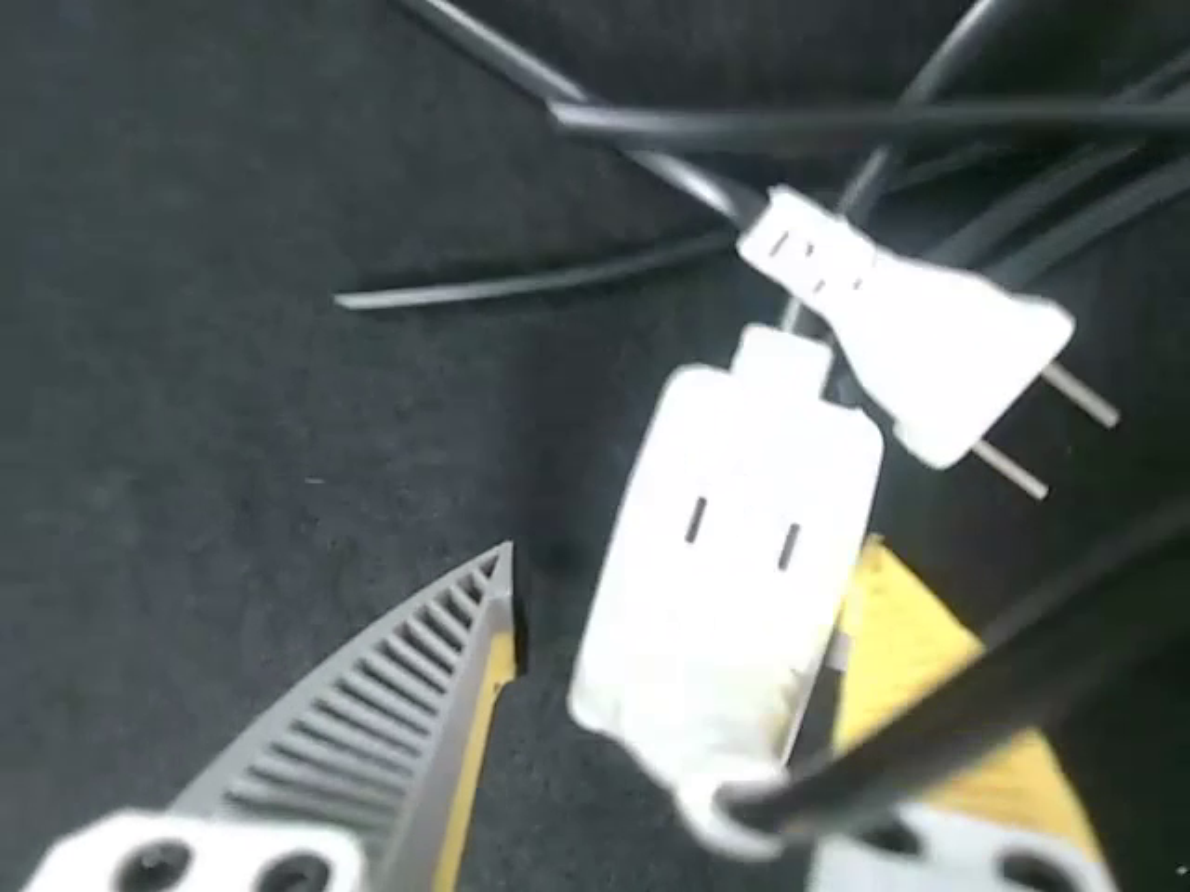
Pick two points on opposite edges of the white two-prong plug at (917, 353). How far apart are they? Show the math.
Real size ≈ 1.9 cm
Edges: (891, 414), (953, 269)
Size in the image = sqrt((953 - 891)^2 + (414 - 269)^2) = 158 px
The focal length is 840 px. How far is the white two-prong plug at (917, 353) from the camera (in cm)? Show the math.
Depth = focal length * real size / size in the image = 840 * 1.9 / 158 = 10.1 cm
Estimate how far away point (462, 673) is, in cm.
9.9
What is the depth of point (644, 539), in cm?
10.4
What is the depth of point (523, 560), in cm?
12.9
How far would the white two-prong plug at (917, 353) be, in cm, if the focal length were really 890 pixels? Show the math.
Depth = focal length * real size / size in the image = 890 * 1.9 / 158 = 10.7 cm
